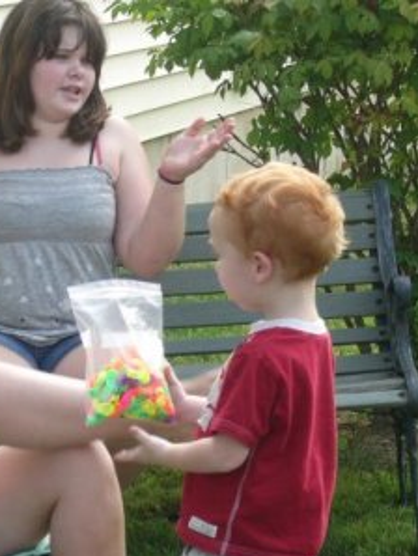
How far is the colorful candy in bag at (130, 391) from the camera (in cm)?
308.0
